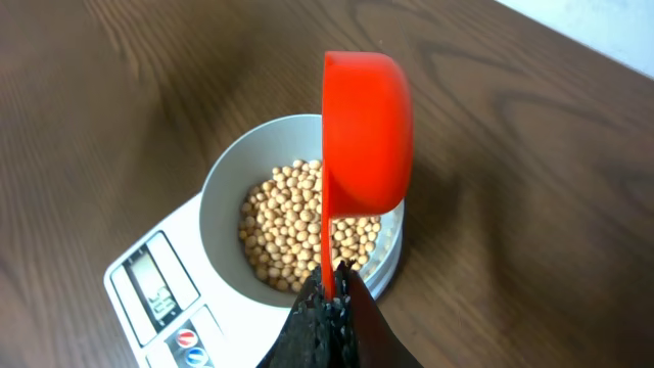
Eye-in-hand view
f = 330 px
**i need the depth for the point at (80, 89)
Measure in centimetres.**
Approximately 38.8 centimetres

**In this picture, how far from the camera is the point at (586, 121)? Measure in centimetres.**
Approximately 28.2 centimetres

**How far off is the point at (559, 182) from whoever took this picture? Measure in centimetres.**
Approximately 26.1 centimetres

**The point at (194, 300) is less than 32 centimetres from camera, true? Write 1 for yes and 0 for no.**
1

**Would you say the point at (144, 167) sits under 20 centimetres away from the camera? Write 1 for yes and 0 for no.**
0

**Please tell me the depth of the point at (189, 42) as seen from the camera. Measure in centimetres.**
Approximately 39.8 centimetres

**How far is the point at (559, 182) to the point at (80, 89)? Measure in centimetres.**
Approximately 50.4 centimetres

